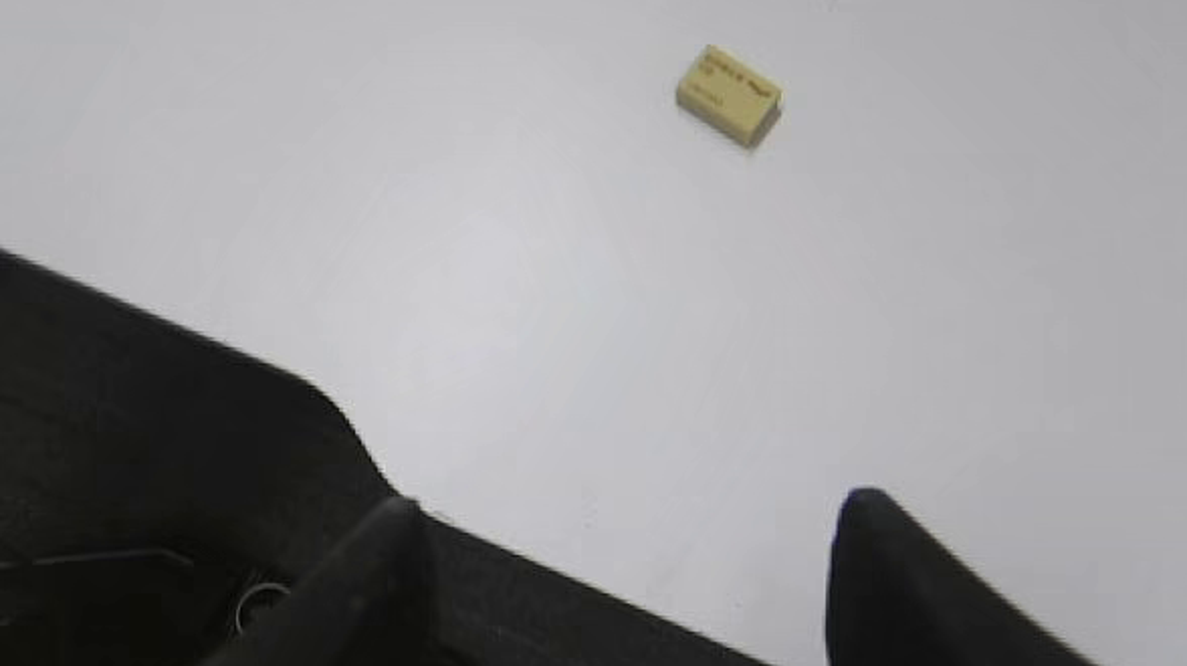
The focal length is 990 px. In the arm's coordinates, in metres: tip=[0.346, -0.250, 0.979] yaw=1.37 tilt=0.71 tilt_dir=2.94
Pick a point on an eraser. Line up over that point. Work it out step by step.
Eraser: pixel (719, 87)
Spot straight below the gripper: (627, 646)
Error right in the image ≈ 0.032 m
Error up in the image ≈ 0.180 m
Image right, in the arm's axes = (cos(yaw), sin(yaw)) = (cos(1.37), sin(1.37)) = (0.199, 0.980)
Image up, in the arm's axes = (-sin(yaw), cos(yaw)) = (-0.980, 0.199)
Move = error right × image right + error up × image up = 0.032 × (0.199, 0.980) + 0.180 × (-0.980, 0.199) = (-0.170, 0.067) m
Goal = tip + move = (0.346, -0.250) + (-0.170, 0.067) = (0.176, -0.183) m
Length of the move = √((-0.170)² + 0.067²) = 0.183 m
Lined up before moving (within 0.02 m)? 0.183 ≥ 0.02, so no
